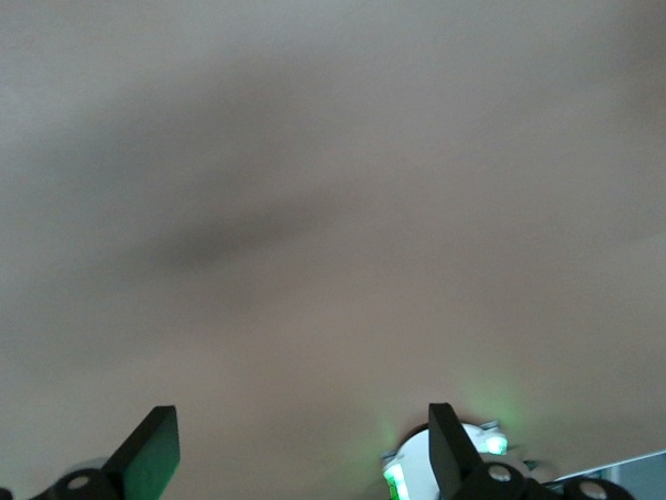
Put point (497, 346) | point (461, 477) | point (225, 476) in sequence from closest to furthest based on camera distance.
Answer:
point (461, 477), point (497, 346), point (225, 476)

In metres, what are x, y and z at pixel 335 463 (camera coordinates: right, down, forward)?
(0.003, 0.327, 0.648)

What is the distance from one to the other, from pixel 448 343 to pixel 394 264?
0.144 meters

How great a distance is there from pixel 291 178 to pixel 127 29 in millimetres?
182

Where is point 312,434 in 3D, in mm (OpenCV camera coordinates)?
(-30, 264, 606)

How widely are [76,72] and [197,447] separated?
1.643 feet

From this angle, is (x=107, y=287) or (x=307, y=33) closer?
(x=307, y=33)

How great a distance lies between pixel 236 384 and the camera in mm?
546

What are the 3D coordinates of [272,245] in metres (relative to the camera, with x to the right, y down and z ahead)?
(-0.064, -0.005, 0.449)

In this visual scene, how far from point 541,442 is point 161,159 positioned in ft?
2.247

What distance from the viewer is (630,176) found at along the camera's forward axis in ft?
1.480

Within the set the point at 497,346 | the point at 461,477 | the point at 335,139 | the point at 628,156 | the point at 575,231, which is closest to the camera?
the point at 461,477

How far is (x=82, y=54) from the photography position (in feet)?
1.141

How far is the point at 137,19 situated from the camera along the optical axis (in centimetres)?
33.9

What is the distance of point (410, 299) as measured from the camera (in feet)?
1.645

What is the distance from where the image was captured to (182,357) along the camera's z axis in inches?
20.28

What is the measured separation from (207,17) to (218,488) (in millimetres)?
650

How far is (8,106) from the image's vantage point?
0.362m

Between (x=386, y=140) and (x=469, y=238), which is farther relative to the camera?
(x=469, y=238)

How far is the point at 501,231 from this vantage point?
46.7cm

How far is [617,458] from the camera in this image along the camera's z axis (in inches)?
27.90

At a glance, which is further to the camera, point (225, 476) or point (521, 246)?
point (225, 476)

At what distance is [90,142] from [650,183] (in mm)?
566
